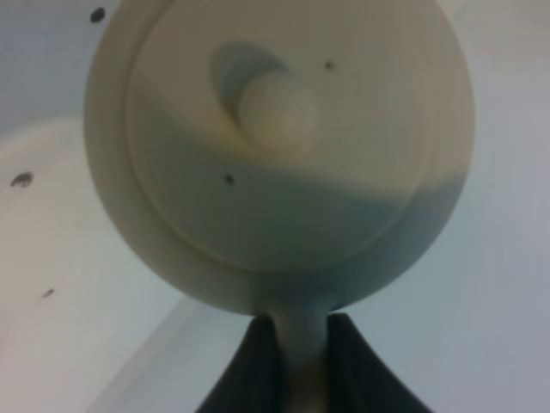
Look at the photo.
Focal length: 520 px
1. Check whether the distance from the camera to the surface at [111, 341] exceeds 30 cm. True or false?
true
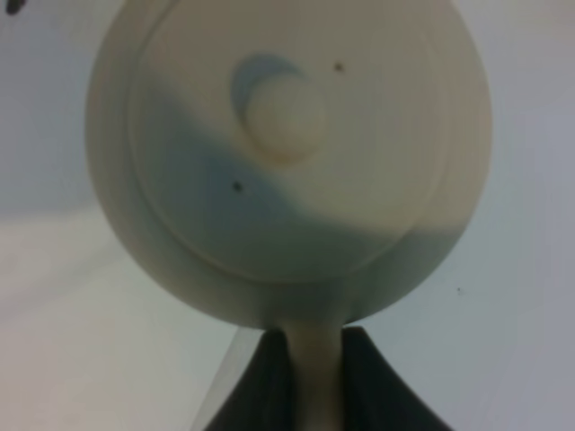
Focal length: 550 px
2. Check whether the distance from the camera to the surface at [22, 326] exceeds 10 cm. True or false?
true
